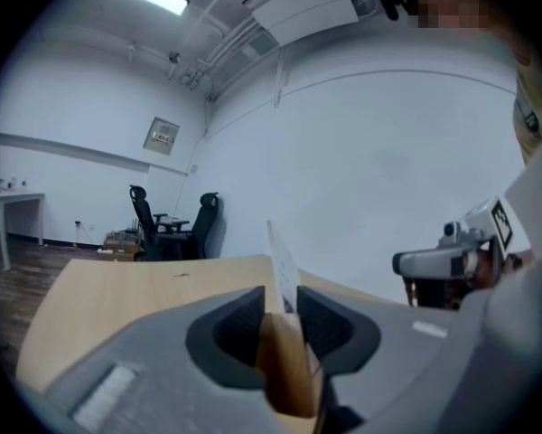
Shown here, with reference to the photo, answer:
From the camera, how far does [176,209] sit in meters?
2.053

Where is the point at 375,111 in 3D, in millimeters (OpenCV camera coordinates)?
(584, -605, 542)

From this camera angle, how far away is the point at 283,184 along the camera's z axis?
2.961 ft

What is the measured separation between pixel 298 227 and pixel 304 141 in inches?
22.42

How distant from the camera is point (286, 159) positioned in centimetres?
90.9

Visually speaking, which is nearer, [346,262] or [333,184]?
[346,262]

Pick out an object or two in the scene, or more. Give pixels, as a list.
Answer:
- thin white card (280, 261)

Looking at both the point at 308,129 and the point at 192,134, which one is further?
the point at 192,134

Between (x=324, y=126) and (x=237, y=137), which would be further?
(x=237, y=137)

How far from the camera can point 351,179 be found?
0.623m

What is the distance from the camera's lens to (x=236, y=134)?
1.413 m

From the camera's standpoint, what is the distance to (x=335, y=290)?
52.4 cm

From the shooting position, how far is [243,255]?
107.5 centimetres

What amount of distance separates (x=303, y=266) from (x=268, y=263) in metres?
0.198

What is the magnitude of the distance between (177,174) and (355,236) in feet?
8.316

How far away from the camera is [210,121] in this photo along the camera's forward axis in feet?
7.010

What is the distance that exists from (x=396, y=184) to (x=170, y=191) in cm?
267.0

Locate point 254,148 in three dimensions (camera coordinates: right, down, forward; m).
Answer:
(-0.153, -0.616, 1.159)
